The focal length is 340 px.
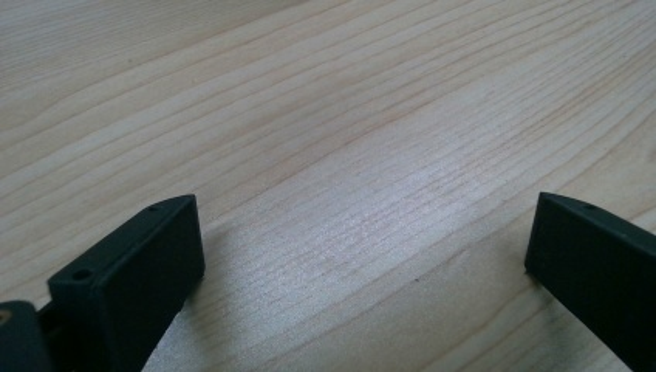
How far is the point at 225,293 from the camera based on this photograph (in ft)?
0.406

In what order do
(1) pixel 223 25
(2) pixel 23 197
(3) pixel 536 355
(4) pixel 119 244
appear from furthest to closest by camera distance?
(1) pixel 223 25 > (2) pixel 23 197 > (3) pixel 536 355 > (4) pixel 119 244

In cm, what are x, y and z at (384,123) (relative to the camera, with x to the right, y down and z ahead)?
(2.7, -3.0, 15.9)

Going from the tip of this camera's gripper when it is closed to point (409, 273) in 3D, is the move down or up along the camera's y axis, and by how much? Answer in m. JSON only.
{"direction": "down", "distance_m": 0.025}

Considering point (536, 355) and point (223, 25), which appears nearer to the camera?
point (536, 355)

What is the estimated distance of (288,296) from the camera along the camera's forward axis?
0.403 ft

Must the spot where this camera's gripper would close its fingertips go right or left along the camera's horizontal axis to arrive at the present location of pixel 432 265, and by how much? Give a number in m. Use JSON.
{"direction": "right", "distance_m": 0.030}

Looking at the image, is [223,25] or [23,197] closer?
[23,197]

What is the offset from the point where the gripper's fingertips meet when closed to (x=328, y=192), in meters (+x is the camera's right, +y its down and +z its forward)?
(-0.009, -0.005, 0.029)

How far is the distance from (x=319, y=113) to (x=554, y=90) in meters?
0.117

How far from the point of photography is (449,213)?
0.136m

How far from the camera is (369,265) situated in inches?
5.01

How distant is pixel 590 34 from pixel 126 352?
0.808 feet

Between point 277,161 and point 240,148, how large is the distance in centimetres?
1.9

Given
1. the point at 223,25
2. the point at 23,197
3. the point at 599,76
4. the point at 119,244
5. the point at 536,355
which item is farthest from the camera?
the point at 223,25

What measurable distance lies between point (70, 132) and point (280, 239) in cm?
11.9

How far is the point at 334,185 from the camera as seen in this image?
144mm

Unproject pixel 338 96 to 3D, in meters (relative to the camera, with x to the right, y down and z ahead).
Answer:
(0.005, -0.044, 0.167)

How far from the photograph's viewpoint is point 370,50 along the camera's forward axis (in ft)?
0.596

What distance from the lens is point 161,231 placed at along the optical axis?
0.075 m

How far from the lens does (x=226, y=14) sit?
19.9 cm

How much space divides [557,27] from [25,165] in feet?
0.923

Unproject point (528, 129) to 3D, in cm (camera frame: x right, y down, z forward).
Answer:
(9.3, -2.6, 15.5)

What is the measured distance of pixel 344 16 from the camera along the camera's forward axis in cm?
19.5

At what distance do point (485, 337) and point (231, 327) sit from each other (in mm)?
88

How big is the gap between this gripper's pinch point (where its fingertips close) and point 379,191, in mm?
31

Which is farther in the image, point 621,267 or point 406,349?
point 406,349
